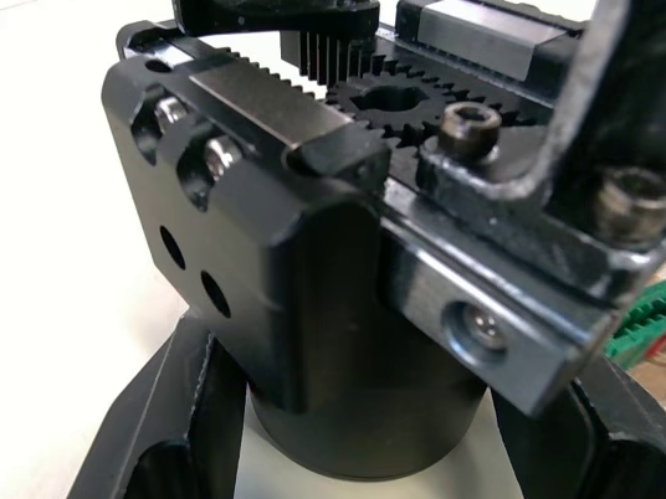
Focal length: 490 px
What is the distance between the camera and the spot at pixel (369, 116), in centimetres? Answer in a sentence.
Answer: The distance from the camera to the spot at pixel (369, 116) is 6.4 centimetres.
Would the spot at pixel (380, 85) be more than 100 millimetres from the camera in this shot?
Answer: no
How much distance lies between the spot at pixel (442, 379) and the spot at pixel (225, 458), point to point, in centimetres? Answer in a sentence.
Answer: The direct distance between the spot at pixel (442, 379) and the spot at pixel (225, 458) works out to 3.4 centimetres.
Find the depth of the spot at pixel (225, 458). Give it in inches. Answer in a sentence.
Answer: In this image, the depth of the spot at pixel (225, 458) is roughly 2.8 inches.
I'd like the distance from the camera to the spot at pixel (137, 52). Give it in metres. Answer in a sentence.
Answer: The depth of the spot at pixel (137, 52) is 0.069 metres.
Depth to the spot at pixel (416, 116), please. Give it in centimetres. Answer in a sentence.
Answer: The spot at pixel (416, 116) appears at a camera distance of 6.2 centimetres.
